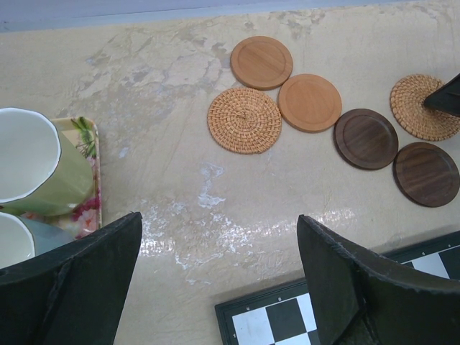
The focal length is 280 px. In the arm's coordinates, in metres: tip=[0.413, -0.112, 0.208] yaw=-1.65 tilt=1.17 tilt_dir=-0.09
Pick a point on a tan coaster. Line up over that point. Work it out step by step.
Tan coaster: pixel (262, 64)
Where the gripper would land: (218, 248)
Error right in the image: about 0.057 m
Error up in the image: about 0.255 m
Image right, in the arm's axes = (cos(yaw), sin(yaw)) = (cos(-1.65), sin(-1.65)) = (-0.079, -0.997)
Image up, in the arm's axes = (-sin(yaw), cos(yaw)) = (0.997, -0.079)
Move = error right * image right + error up * image up = 0.057 * (-0.079, -0.997) + 0.255 * (0.997, -0.079) = (0.250, -0.077) m
Goal = tip + move = (0.413, -0.112) + (0.250, -0.077) = (0.663, -0.189) m
Length of the move = sqrt(0.250^2 + (-0.077)^2) = 0.262 m
Lined up before moving (within 0.02 m)? 0.262 >= 0.02, so no
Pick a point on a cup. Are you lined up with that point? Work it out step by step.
Cup: pixel (45, 174)
Where the gripper would land: (218, 248)
Error right in the image: about -0.150 m
Error up in the image: about 0.052 m
Image right, in the arm's axes = (cos(yaw), sin(yaw)) = (cos(-1.65), sin(-1.65)) = (-0.079, -0.997)
Image up, in the arm's axes = (-sin(yaw), cos(yaw)) = (0.997, -0.079)
Move = error right * image right + error up * image up = -0.150 * (-0.079, -0.997) + 0.052 * (0.997, -0.079) = (0.064, 0.145) m
Goal = tip + move = (0.413, -0.112) + (0.064, 0.145) = (0.477, 0.033) m
Length of the move = sqrt(0.064^2 + 0.145^2) = 0.158 m
Lined up (within 0.02 m)? 0.158 >= 0.02, so no
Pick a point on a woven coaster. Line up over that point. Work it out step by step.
Woven coaster: pixel (243, 116)
Where the gripper would land: (218, 248)
Error right in the image: about 0.029 m
Error up in the image: about 0.171 m
Image right, in the arm's axes = (cos(yaw), sin(yaw)) = (cos(-1.65), sin(-1.65)) = (-0.079, -0.997)
Image up, in the arm's axes = (-sin(yaw), cos(yaw)) = (0.997, -0.079)
Move = error right * image right + error up * image up = 0.029 * (-0.079, -0.997) + 0.171 * (0.997, -0.079) = (0.168, -0.042) m
Goal = tip + move = (0.413, -0.112) + (0.168, -0.042) = (0.581, -0.154) m
Length of the move = sqrt(0.168^2 + (-0.042)^2) = 0.173 m
Lined up before moving (within 0.02 m)? 0.173 >= 0.02, so no
